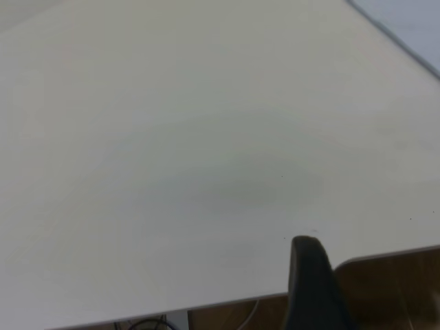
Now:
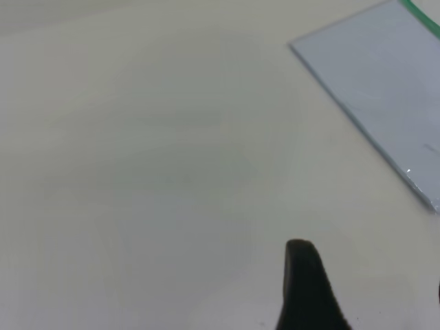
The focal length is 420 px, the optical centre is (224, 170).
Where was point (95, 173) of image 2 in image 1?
[140, 119]
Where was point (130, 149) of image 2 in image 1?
[170, 94]
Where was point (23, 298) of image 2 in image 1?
[90, 230]
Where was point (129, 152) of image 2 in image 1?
[169, 97]
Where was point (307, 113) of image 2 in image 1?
[337, 38]
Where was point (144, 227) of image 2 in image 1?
[189, 161]
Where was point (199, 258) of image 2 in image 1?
[243, 183]
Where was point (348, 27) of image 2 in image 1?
out of view
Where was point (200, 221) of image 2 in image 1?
[241, 150]
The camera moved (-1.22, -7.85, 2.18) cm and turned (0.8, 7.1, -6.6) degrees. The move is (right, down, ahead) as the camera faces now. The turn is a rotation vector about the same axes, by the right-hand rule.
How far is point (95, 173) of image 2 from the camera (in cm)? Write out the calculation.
Match in image 1: (140, 119)
Lens distortion: small
With the camera's turn undone = (140, 119) rotated by (-0.8, -7.1, 6.6) degrees = (91, 111)
Shift in y = 111 - 173 = -62 px
Pixels from centre = 111 - 170 = -59 px
Depth = (focal length * move down - pixels from centre * move ahead) / shift = (420 * (-7.85) - (-59) * 2.18) / (-62) = (-3297 - (-128.62)) / (-62) = -3168.38 / (-62) = 51.1 cm
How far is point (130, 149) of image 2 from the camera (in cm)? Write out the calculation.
Match in image 1: (170, 94)
Lens distortion: small
With the camera's turn undone = (170, 94) rotated by (-0.8, -7.1, 6.6) degrees = (125, 90)
Shift in y = 90 - 149 = -59 px
Pixels from centre = 90 - 170 = -80 px
Depth = (focal length * move down - pixels from centre * move ahead) / shift = (420 * (-7.85) - (-80) * 2.18) / (-59) = (-3297 - (-174.4)) / (-59) = -3122.6 / (-59) = 52.9 cm
